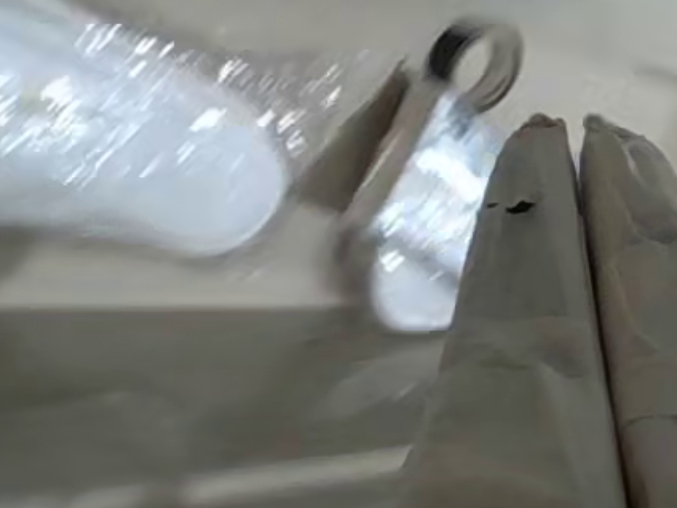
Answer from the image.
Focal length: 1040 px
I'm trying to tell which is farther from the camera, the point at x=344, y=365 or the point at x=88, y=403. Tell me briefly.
The point at x=344, y=365 lies farther out.
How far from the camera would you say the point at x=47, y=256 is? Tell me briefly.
The point at x=47, y=256 sits about 593 millimeters away.
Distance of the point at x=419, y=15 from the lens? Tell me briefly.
Close to 643 millimeters.
